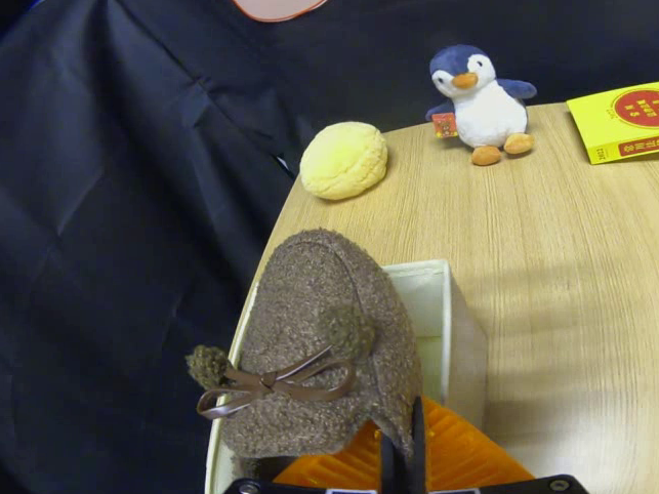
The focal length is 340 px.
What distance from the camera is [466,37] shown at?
0.514 metres

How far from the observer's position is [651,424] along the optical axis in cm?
16.2

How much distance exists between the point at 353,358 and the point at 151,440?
31.84 inches

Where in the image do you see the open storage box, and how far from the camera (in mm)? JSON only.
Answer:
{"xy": [454, 334], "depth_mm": 202}

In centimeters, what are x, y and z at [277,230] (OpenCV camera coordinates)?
(-10.6, -3.9, 67.0)

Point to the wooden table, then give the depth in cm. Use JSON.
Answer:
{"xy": [658, 292], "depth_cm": 23.5}

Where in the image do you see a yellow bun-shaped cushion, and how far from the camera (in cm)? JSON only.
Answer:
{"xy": [342, 161], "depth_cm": 54.6}

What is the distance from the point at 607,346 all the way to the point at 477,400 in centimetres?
16.1

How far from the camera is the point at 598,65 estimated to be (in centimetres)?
41.5

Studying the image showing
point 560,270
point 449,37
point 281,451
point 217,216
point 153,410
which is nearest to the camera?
point 281,451

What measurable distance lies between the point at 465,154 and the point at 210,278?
0.739m

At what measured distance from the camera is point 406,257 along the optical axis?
0.460m

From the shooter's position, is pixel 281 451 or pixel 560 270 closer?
pixel 281 451

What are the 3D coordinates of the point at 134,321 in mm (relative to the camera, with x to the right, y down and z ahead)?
(-479, 188, 693)

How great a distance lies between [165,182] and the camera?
2.789 ft

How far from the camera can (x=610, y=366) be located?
23.0 cm

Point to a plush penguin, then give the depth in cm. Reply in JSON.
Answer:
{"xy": [482, 105], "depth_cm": 43.3}

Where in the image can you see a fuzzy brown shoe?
(320, 351)

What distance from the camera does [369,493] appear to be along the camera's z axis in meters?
0.062

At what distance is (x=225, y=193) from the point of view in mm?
948

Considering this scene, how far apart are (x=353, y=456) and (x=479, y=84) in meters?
0.522

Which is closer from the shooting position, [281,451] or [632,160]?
[281,451]
